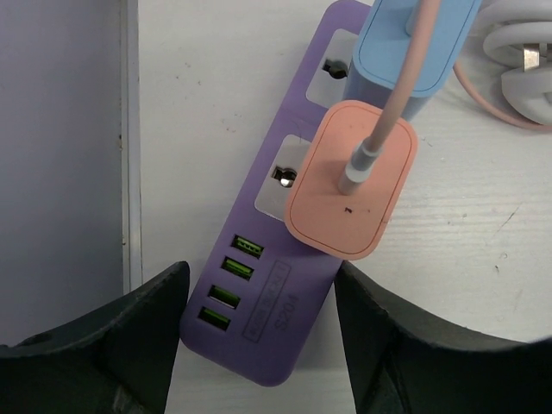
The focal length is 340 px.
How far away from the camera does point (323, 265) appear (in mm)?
126

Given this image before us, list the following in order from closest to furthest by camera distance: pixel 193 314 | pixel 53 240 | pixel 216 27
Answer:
1. pixel 193 314
2. pixel 53 240
3. pixel 216 27

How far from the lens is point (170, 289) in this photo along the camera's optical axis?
0.118 meters

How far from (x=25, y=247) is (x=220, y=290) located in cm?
8.5

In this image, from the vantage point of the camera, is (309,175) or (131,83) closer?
(309,175)

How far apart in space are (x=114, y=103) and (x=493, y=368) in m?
0.213

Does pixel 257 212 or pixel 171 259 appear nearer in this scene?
pixel 257 212

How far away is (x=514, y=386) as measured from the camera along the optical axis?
1.66 inches

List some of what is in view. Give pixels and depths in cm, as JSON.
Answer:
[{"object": "pink plug", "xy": [349, 191], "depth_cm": 8.8}, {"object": "purple power strip", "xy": [268, 320], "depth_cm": 12.4}, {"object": "side wall", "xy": [60, 129], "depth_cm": 15.9}, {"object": "blue plug", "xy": [385, 50], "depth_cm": 9.2}]

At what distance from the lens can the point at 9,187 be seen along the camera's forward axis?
0.131 metres

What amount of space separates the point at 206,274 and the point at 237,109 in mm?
86

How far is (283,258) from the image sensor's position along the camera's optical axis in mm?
126

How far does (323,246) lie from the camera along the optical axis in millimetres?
90

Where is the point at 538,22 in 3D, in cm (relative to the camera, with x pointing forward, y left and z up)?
(13.0, -10.0, 7.3)

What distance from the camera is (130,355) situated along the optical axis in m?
0.085

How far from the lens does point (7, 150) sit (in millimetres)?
130

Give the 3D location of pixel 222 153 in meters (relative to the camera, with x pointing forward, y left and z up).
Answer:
(0.166, 0.029, 0.028)

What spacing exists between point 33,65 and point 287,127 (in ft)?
0.381
